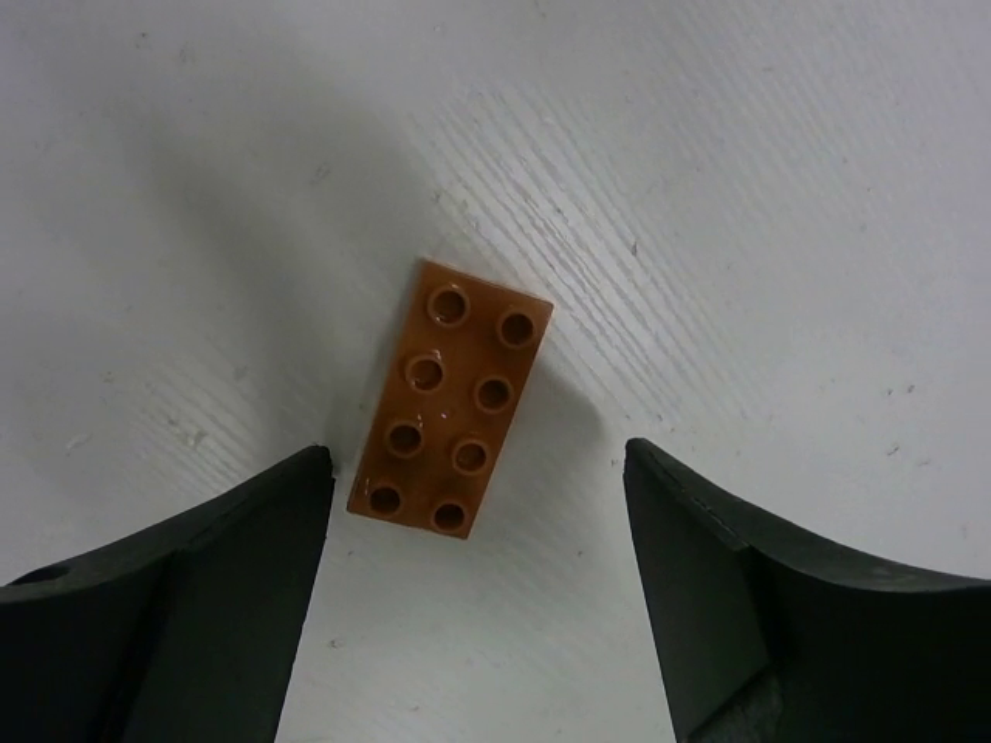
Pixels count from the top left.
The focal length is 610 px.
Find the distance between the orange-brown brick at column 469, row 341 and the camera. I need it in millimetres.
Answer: Close to 143 mm.
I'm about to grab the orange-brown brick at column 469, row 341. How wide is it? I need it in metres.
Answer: About 0.031 m.
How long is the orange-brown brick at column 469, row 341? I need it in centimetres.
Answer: Approximately 6.3 cm.
